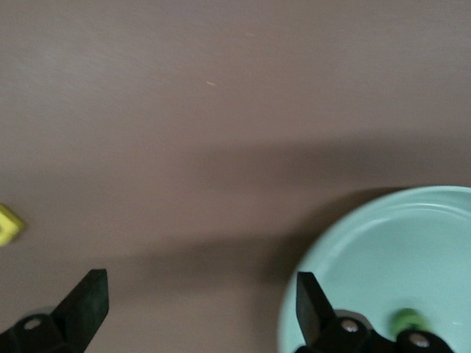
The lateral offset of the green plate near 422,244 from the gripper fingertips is 15.1 centimeters to the right.
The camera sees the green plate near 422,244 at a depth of 22.6 centimeters.
